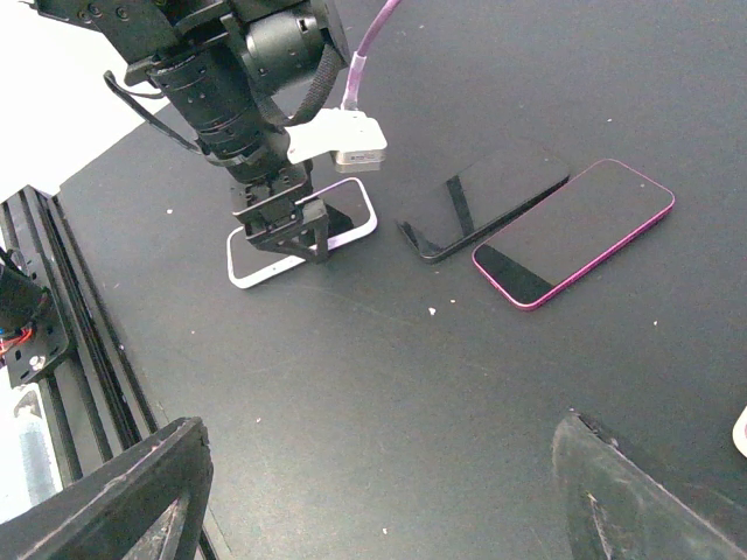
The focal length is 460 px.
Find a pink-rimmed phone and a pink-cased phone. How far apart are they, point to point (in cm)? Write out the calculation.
Pink-rimmed phone: pixel (595, 215), depth ≈ 35.4 cm
Pink-cased phone: pixel (553, 288), depth ≈ 33.4 cm
Gap across the image ≈ 7.0 cm
Depth gap = 35.4 - 33.4 = 2.0 cm
Straight-line distance = √(gap across the image² + depth gap²) = √(7.0² + 2.0²) = 7.3 cm
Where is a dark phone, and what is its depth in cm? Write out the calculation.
Location: (498, 187)
Edge pixels: (407, 239), (552, 156)
Size in the image = √((552 - 407)² + (239 - 156)²) = 167 px
Physical size ≈ 14.6 cm
Depth = focal length · physical size / size in the image = 460 · 14.6 / 167 = 40.2 cm
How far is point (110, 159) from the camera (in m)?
0.682
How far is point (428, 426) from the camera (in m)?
0.315
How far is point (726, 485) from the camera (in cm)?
24.6
